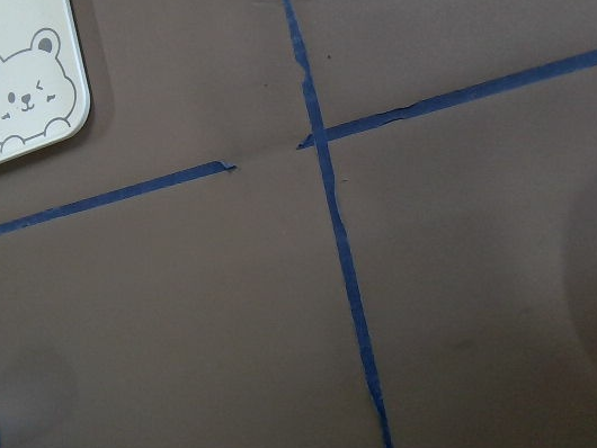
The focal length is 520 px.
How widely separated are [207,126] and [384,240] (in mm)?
172

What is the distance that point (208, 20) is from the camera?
16.75 inches

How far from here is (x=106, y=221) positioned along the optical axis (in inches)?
18.17

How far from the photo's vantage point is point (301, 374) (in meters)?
0.412

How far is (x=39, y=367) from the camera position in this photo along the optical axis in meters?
0.489

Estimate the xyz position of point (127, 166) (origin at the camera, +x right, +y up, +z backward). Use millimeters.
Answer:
(-151, 51, -453)

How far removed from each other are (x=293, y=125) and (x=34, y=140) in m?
0.255

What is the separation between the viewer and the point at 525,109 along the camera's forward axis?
35.8 centimetres

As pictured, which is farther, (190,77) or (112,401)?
(112,401)

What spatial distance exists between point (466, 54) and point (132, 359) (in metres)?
0.368

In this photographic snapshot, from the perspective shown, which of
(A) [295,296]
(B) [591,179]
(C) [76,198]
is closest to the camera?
(B) [591,179]

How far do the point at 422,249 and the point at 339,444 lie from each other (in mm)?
163

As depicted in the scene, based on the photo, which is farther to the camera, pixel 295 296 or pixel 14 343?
pixel 14 343

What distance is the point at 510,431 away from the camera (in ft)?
1.206

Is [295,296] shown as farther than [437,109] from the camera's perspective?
Yes

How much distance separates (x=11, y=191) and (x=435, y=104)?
0.397 m

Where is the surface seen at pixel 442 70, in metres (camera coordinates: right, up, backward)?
(0.102, 0.110, -0.373)

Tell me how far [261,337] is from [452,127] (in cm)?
21.7

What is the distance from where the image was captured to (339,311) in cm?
40.1

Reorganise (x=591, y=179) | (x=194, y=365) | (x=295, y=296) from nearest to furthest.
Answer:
(x=591, y=179), (x=295, y=296), (x=194, y=365)

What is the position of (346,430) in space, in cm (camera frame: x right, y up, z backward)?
(3.6, -15.7, -40.2)

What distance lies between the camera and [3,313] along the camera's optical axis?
1.643 feet

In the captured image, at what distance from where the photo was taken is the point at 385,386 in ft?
1.288
